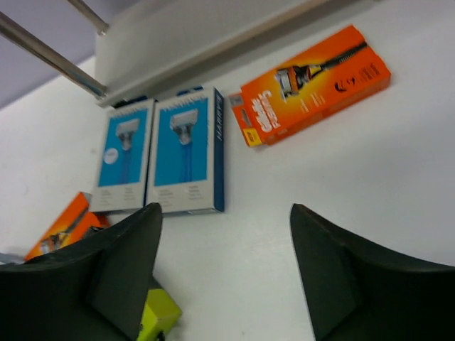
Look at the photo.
**Question:** To slide the pile orange pack @ (x=340, y=71) toward the centre of the photo, which side of it should you push on, right or left?
**Answer:** right

**Question:** Sweeping your eyes across the image from right to left, which do you reach first, the light blue pack @ (x=187, y=154) or the pile orange pack @ (x=340, y=71)?
**Answer:** the pile orange pack

**Question:** Scanning the photo from top to bottom, do you reach the light blue pack @ (x=187, y=154) before the pile orange pack @ (x=340, y=71)?
**Answer:** no

